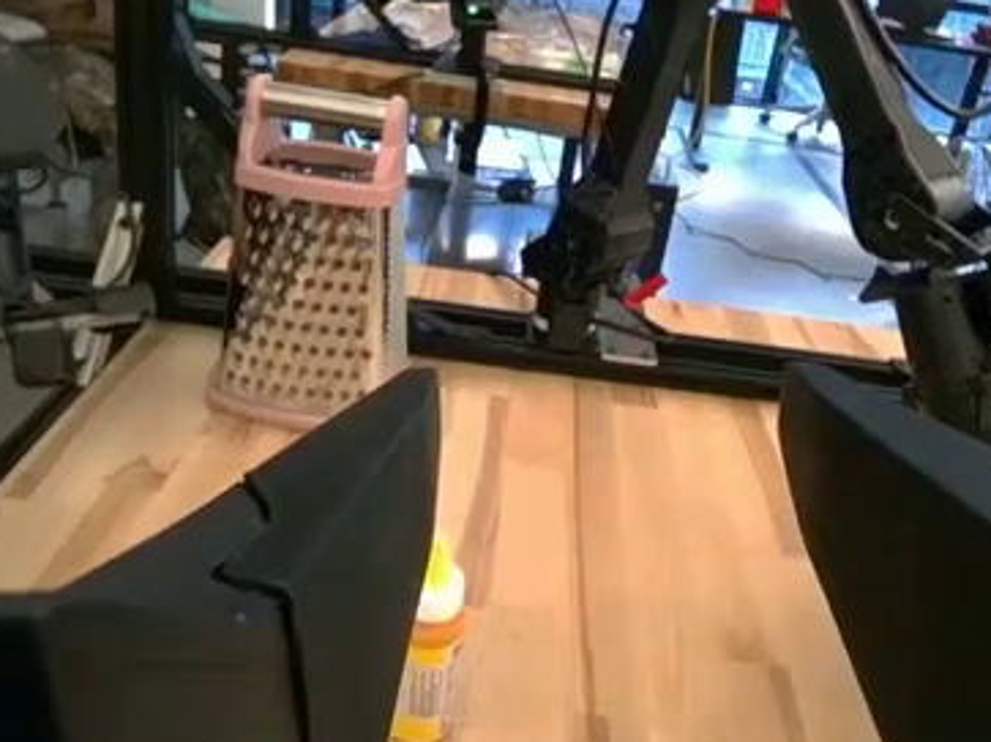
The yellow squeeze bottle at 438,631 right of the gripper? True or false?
False.
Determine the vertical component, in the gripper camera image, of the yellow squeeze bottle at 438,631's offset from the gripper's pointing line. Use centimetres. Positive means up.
-24.6
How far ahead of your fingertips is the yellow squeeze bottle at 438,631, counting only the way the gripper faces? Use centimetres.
22.7
